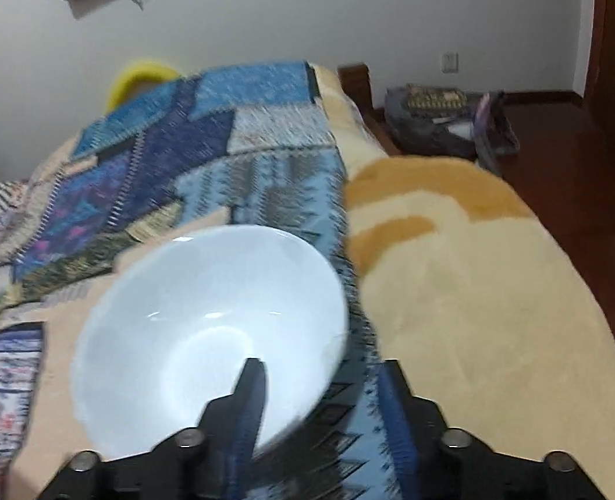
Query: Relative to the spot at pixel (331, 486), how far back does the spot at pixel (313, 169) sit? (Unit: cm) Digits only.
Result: 22.8
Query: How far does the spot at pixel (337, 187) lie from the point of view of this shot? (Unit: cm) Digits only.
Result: 24.0
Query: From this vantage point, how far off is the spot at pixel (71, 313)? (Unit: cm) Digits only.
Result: 23.3
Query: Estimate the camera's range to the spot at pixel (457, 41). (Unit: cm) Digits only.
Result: 128.0
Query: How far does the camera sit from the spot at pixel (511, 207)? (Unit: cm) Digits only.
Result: 19.1
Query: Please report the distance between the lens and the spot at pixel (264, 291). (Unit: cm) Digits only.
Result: 19.6
